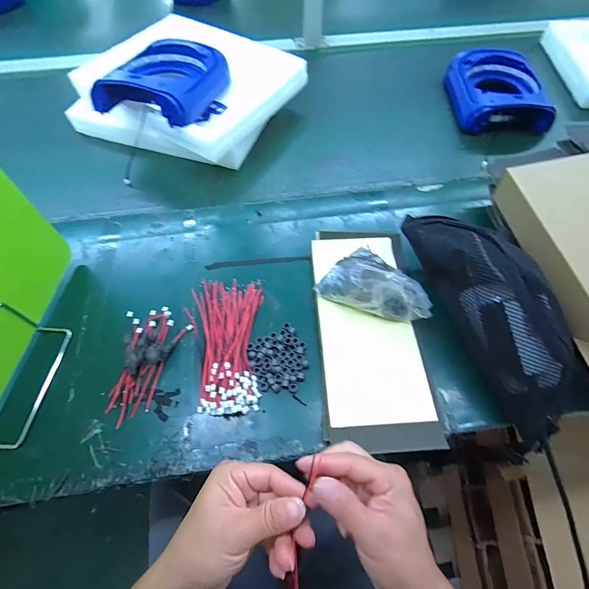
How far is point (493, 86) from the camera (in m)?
0.666
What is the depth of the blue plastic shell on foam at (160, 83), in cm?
59.6
